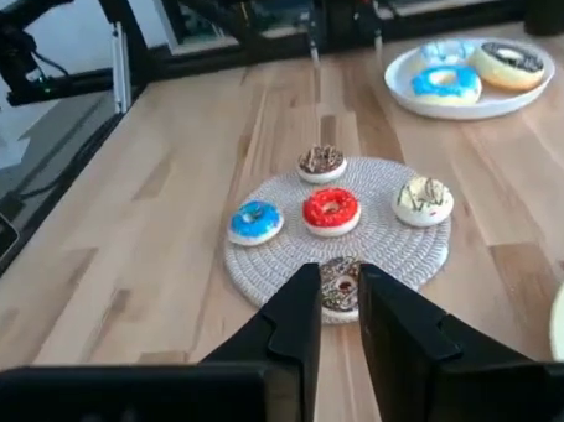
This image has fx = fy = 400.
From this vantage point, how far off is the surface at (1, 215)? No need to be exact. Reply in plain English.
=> The depth is 432 mm.
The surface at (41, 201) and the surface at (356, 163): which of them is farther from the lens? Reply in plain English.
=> The surface at (41, 201) sits farther back.
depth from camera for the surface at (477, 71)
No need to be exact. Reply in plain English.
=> That's 454 mm.
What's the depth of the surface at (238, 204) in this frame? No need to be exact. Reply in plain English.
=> That's 409 mm.
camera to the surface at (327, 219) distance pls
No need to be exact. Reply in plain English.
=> About 321 mm from the camera.
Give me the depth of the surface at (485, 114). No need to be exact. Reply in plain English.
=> Approximately 422 mm.
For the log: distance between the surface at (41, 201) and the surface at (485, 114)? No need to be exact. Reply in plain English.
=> I get 520 mm.
